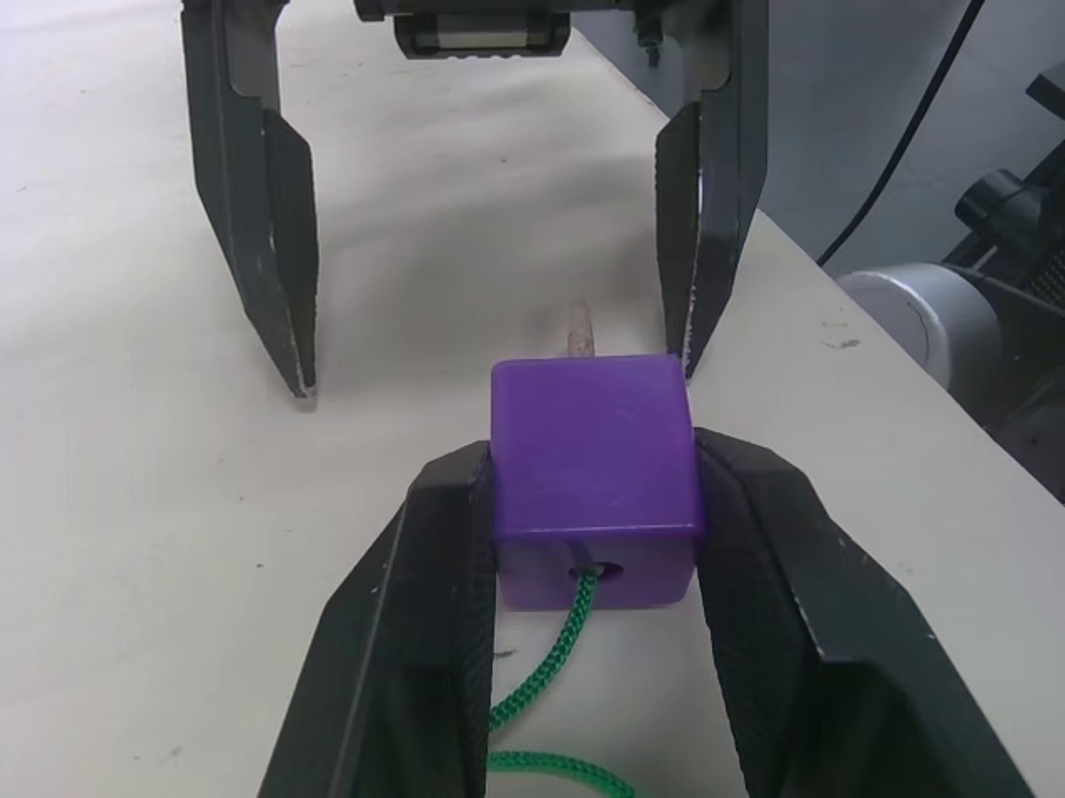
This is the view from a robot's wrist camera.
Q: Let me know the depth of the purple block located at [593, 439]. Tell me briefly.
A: The purple block located at [593, 439] lies at roughly 9.0 centimeters from the camera.
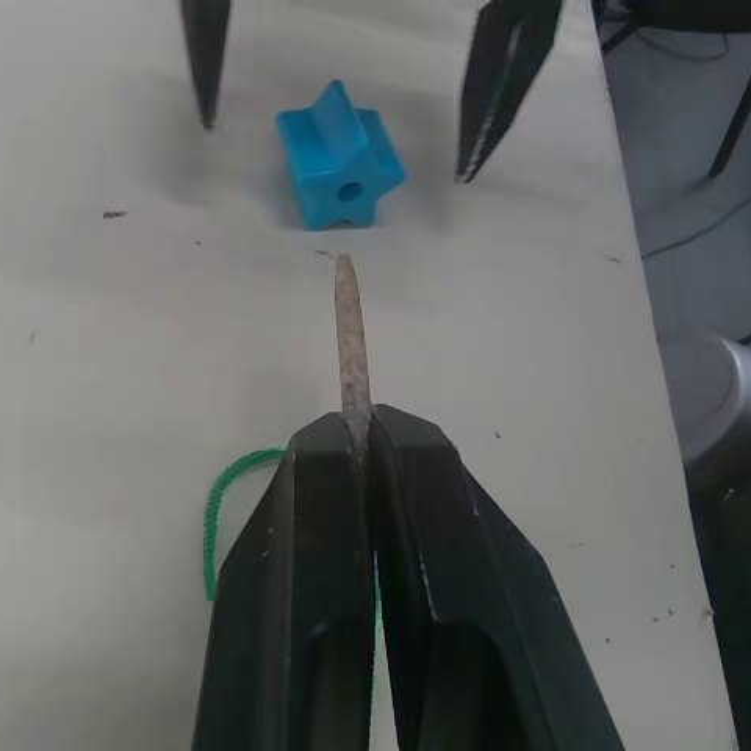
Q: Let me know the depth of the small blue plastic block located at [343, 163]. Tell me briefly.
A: The small blue plastic block located at [343, 163] lies at roughly 16.4 centimeters from the camera.
